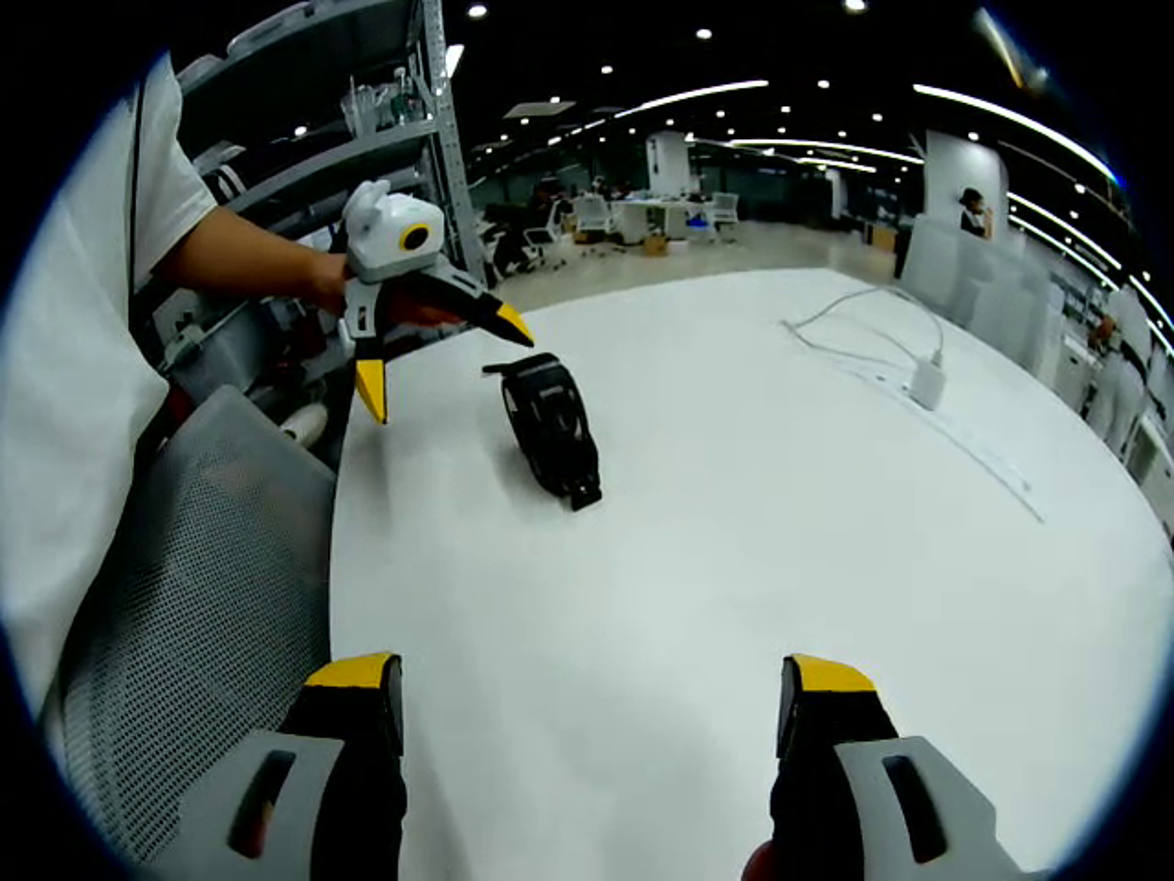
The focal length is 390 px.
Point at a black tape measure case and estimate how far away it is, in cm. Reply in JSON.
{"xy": [540, 393], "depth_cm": 24.1}
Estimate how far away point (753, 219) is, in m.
4.353
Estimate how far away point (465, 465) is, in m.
0.314
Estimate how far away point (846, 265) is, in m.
3.175
